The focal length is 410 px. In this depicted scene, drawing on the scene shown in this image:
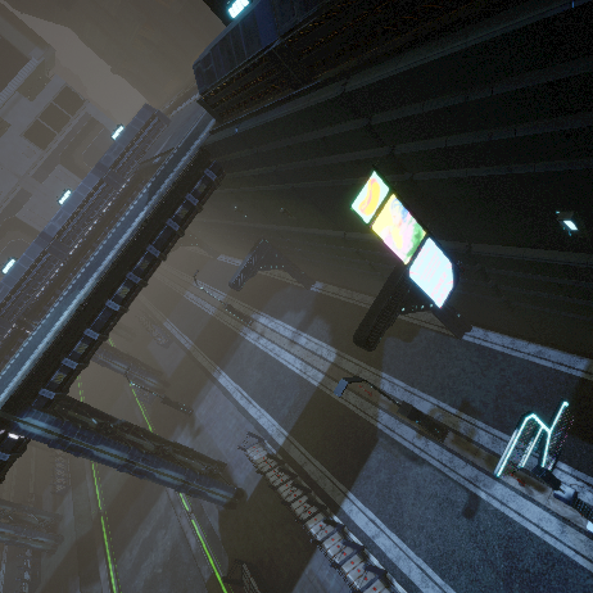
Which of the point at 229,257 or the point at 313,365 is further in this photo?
the point at 229,257

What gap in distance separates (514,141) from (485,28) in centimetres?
214

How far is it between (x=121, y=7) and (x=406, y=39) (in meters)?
46.1

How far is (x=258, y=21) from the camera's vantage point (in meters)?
9.82

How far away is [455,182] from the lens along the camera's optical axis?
368 inches

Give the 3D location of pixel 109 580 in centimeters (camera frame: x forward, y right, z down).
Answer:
(2620, -1155, 1754)

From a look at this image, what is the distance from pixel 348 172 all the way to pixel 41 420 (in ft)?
47.8

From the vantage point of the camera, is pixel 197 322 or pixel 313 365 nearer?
pixel 313 365

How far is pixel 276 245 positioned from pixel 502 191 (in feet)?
57.6

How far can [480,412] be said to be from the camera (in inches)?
602

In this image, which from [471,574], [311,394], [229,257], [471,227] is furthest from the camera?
[229,257]

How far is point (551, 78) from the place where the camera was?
587cm

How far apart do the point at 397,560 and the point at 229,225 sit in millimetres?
20836

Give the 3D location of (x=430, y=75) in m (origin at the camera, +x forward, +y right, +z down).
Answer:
(7.03, 2.35, -3.88)

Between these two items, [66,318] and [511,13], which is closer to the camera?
[511,13]

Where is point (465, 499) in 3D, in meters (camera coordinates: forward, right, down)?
(14.11, 5.70, 6.84)

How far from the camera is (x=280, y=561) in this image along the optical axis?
17.9 metres

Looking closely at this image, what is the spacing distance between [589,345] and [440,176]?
8393 millimetres

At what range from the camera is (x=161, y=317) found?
44.6 m

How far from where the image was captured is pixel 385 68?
769 cm

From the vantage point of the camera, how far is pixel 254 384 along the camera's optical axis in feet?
85.5

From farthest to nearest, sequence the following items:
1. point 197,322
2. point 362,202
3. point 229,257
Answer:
point 229,257
point 197,322
point 362,202

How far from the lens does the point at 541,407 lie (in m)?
14.0
